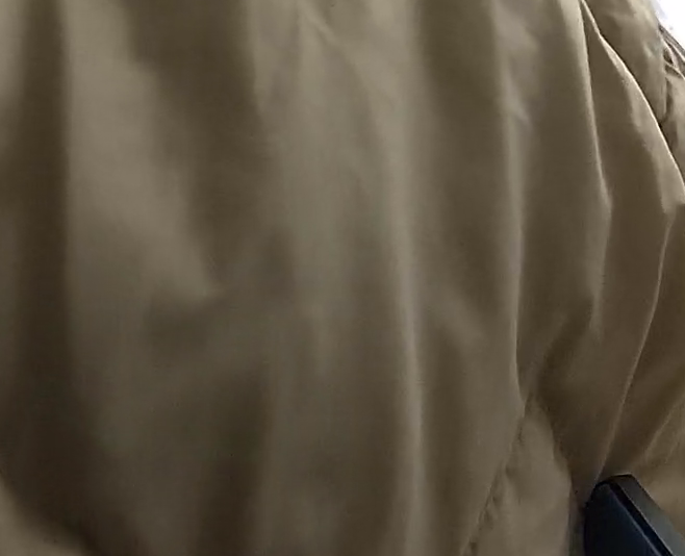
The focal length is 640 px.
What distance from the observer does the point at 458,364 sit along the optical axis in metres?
0.067

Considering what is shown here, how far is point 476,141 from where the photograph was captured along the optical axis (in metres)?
0.069

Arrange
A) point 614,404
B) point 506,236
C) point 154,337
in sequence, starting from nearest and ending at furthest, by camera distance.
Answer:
point 154,337, point 506,236, point 614,404

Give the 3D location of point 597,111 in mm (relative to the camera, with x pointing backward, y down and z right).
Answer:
(-91, -25, 39)

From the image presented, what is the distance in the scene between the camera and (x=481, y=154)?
0.227ft

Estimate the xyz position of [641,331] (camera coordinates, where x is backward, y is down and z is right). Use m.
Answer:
(-0.093, 0.008, 0.047)

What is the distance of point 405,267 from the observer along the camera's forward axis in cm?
6.1

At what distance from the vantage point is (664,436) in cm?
10.4

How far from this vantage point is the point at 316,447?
56mm

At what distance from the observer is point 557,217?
79mm

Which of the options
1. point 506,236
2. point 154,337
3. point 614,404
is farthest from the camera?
point 614,404

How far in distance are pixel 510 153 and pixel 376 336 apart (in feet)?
0.093

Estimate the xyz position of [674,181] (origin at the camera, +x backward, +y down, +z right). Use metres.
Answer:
(-0.097, -0.016, 0.055)

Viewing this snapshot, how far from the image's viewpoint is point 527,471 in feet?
0.274

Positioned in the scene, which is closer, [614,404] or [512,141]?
[512,141]

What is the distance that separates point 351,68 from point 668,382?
0.264ft

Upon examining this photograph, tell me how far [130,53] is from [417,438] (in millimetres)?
45

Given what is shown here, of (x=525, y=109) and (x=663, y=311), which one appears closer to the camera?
(x=525, y=109)

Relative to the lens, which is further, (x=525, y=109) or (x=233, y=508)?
(x=525, y=109)

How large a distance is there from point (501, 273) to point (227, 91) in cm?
3.6

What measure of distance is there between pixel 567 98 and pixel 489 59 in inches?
0.61

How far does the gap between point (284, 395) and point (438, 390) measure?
0.062ft

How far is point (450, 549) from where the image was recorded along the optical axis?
2.76 inches
